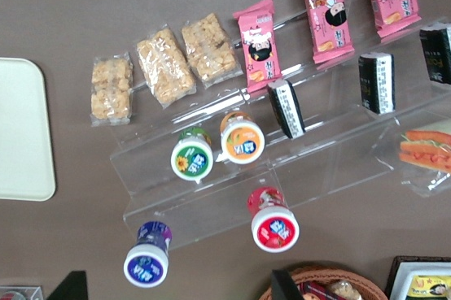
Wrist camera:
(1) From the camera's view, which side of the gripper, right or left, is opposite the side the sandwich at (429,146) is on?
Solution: left
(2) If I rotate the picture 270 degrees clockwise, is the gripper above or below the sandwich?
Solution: below
